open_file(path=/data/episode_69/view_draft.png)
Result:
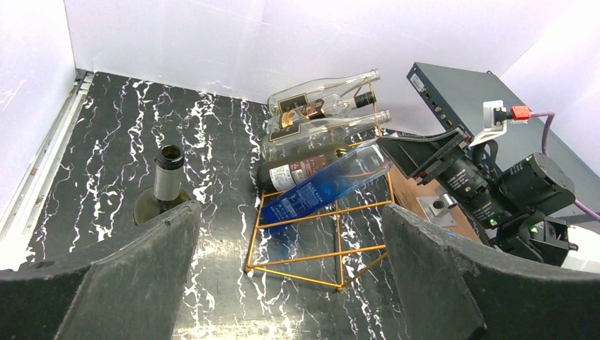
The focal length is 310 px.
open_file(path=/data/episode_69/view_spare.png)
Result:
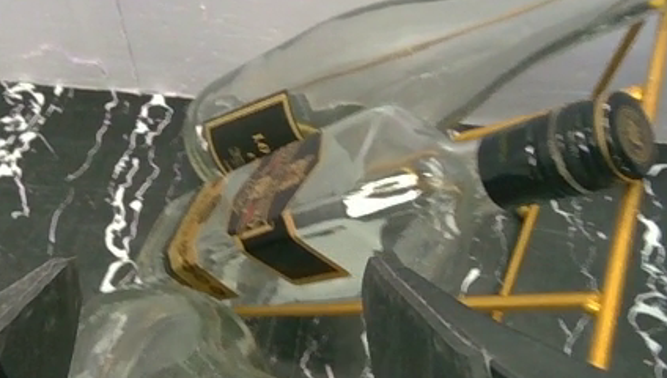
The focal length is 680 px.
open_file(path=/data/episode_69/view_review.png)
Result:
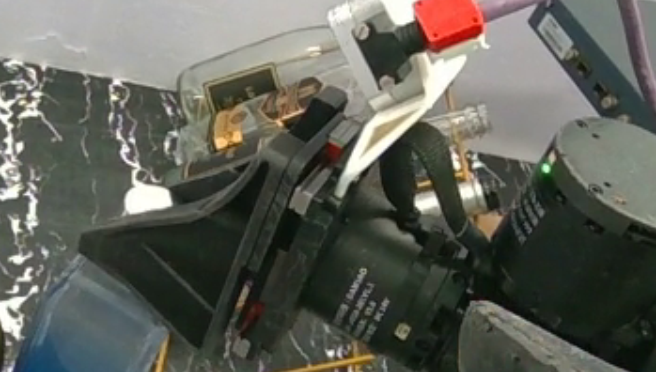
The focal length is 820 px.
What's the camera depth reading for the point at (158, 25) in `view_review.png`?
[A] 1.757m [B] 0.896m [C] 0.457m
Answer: B
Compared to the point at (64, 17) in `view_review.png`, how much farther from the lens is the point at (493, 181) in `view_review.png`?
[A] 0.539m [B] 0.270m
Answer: B
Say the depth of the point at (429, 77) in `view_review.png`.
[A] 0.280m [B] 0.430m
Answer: A
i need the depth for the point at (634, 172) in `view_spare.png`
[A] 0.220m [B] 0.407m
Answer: A
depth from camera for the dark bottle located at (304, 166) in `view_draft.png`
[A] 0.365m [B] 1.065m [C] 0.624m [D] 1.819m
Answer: C
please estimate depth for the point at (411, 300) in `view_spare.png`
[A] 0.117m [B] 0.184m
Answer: A
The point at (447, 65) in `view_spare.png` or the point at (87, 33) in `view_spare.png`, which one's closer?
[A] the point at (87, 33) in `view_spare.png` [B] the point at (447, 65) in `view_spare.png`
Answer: B
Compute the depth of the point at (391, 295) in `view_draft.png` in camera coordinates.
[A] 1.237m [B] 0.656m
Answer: B
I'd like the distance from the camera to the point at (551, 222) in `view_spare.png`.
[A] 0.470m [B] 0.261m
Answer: A
